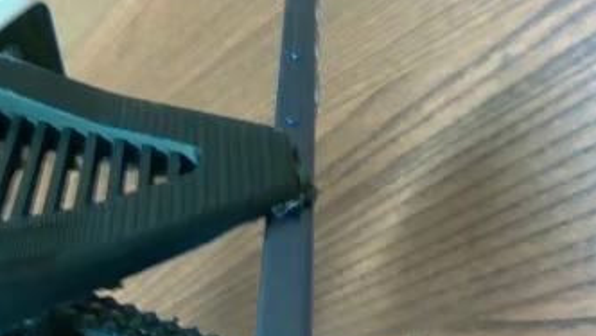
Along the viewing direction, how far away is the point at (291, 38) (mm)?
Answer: Roughly 127 mm.
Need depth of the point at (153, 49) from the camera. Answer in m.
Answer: Roughly 0.483 m.
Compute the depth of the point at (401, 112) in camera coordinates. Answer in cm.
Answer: Roughly 28.7 cm.
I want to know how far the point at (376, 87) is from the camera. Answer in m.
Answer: Roughly 0.302 m.
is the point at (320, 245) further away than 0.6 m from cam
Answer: No.
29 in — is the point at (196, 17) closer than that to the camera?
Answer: Yes.
